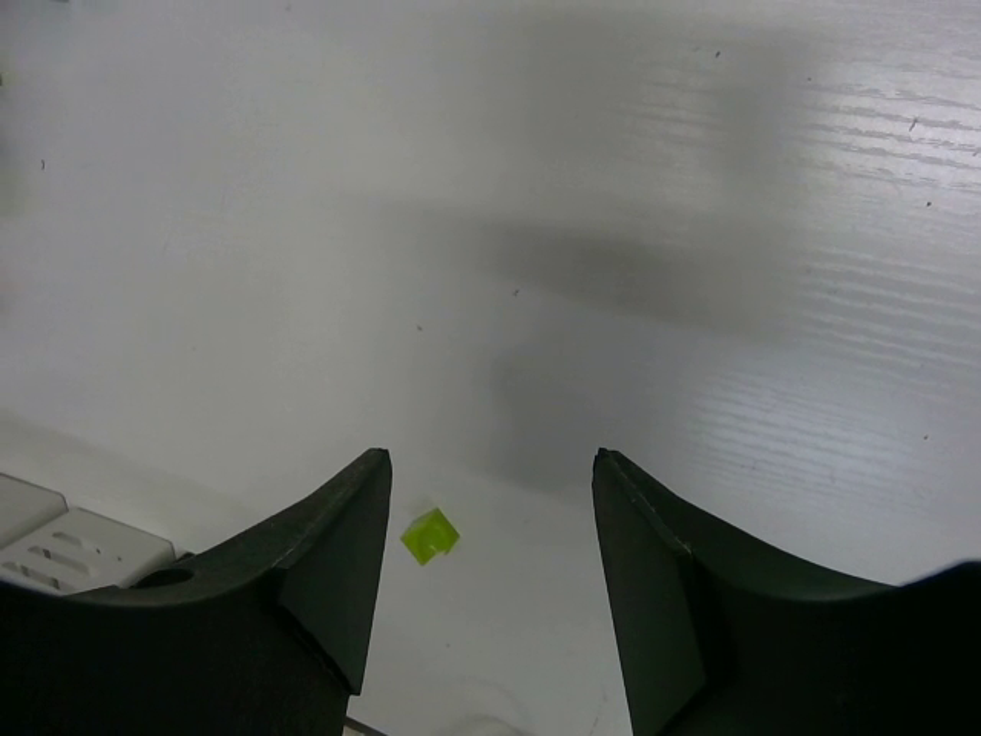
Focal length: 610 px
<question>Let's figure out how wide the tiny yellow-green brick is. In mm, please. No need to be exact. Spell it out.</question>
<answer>twenty millimetres</answer>
